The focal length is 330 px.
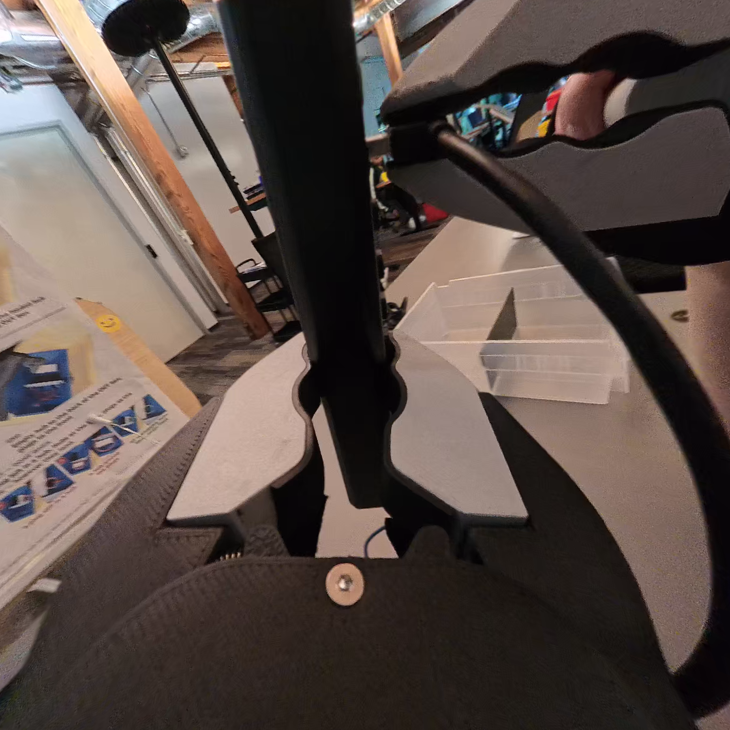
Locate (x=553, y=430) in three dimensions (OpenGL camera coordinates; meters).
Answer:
(0.225, -0.077, -0.400)

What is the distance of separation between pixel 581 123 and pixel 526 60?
76 mm

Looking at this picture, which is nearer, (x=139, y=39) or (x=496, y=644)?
(x=496, y=644)

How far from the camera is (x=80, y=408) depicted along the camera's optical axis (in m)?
0.371

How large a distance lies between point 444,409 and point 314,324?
0.139 feet

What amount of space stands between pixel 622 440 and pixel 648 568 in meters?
0.131

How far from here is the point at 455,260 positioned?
1.056m

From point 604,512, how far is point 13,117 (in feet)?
15.175

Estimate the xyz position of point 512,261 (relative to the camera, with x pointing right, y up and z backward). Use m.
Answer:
(0.402, 0.285, -0.897)

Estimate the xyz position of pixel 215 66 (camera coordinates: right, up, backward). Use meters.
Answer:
(-2.212, 4.414, -4.631)

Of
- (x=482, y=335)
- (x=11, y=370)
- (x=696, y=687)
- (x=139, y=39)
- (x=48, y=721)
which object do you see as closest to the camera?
(x=48, y=721)

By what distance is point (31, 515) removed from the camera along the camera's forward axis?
0.325 meters

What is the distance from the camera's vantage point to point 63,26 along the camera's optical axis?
1994 millimetres

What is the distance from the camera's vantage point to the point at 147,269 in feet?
11.893

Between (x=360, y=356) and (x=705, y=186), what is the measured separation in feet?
0.340

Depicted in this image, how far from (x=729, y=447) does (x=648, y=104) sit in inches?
4.35

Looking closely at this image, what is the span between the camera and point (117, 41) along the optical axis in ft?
4.542

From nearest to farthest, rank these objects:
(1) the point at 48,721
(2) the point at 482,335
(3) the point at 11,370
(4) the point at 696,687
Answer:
(1) the point at 48,721 → (4) the point at 696,687 → (3) the point at 11,370 → (2) the point at 482,335

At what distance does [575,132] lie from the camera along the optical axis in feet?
0.431

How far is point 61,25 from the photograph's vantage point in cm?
198.9

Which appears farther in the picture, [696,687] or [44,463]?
[44,463]

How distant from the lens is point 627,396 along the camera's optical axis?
1.320 feet

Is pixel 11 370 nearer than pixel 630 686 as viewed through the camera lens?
No
